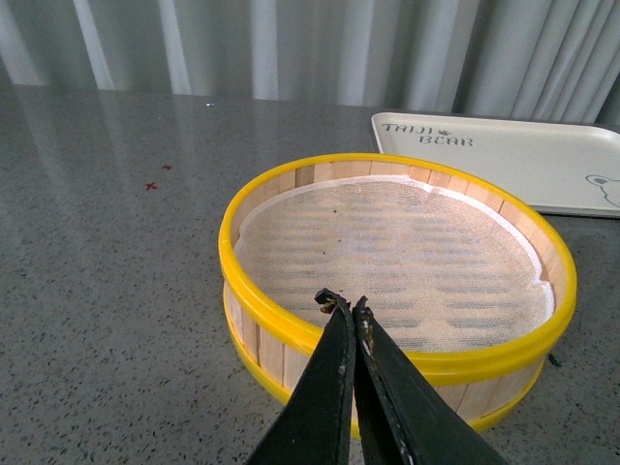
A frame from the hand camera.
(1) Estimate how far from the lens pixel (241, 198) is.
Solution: approximately 272 mm
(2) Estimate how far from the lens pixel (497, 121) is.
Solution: approximately 627 mm
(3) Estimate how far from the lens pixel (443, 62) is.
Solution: approximately 633 mm
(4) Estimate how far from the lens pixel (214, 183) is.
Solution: approximately 422 mm
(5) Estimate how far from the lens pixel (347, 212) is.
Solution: approximately 328 mm
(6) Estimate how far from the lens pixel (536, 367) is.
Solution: approximately 201 mm
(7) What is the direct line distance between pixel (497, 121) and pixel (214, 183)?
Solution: approximately 477 mm
